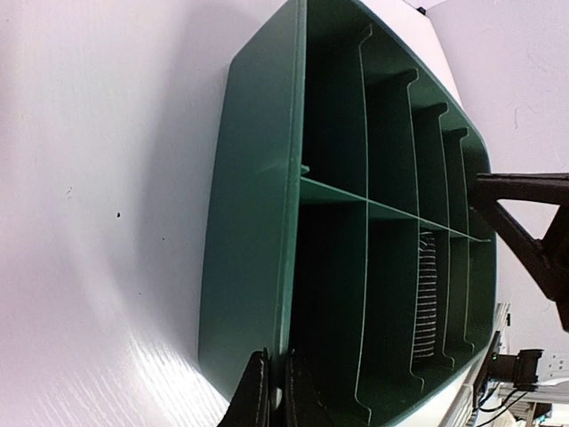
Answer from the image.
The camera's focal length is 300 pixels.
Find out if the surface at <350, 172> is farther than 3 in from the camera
Yes
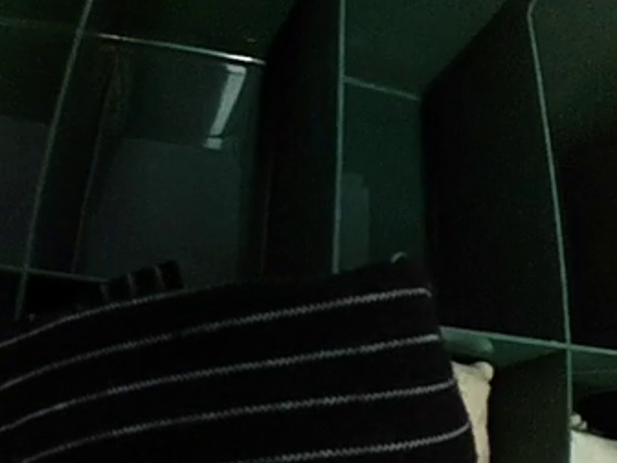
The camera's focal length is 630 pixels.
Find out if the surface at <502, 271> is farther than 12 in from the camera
No
